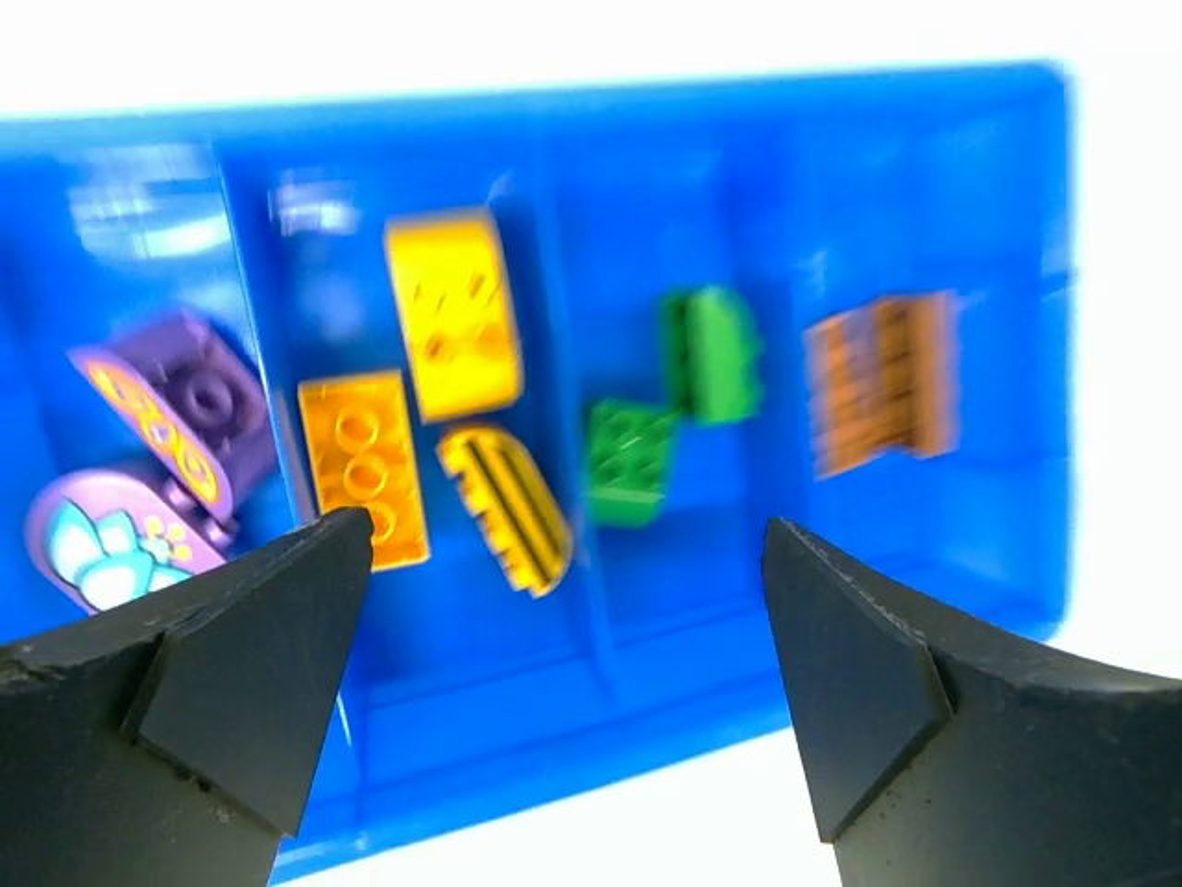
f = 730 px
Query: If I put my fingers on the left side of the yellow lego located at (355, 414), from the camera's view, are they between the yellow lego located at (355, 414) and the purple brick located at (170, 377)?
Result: yes
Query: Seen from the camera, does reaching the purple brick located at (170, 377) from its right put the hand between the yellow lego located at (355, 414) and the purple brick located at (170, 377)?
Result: yes
